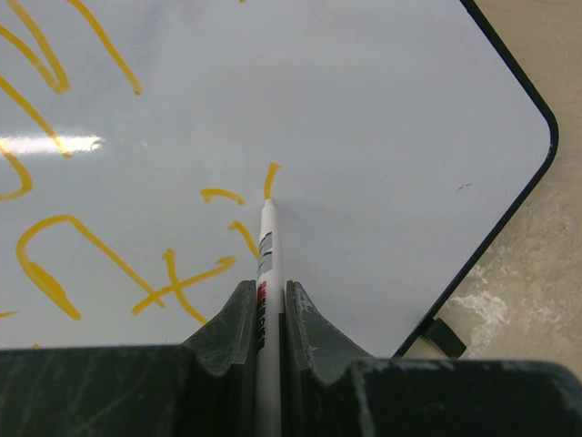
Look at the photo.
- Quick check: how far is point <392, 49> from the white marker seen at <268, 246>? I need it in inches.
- I'd say 4.7 in.
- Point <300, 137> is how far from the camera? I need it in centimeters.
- Close to 19.5 cm.
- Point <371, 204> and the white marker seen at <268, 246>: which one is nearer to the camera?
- Going with the white marker seen at <268, 246>.
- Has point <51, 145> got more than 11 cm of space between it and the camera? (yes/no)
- yes
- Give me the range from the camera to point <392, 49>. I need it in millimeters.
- Maybe 199 mm.
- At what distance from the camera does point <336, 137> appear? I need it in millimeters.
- Close to 199 mm.
